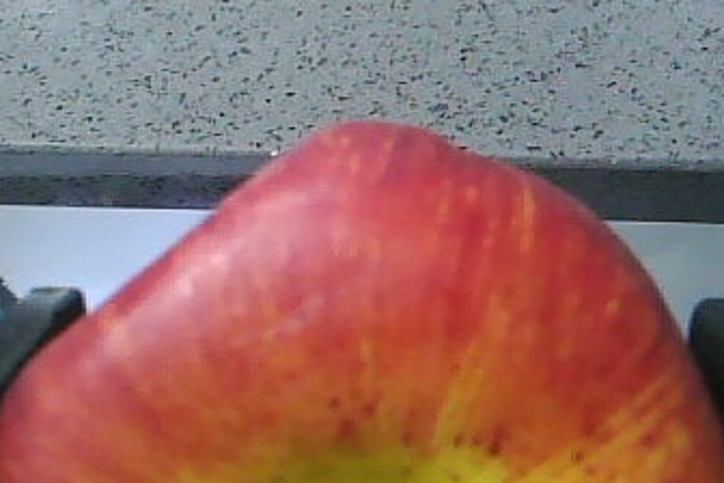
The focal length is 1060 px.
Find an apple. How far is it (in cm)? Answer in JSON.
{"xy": [393, 412], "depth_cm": 8.4}
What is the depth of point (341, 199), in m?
0.092
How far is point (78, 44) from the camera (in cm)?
34.7
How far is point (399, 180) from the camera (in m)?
0.094
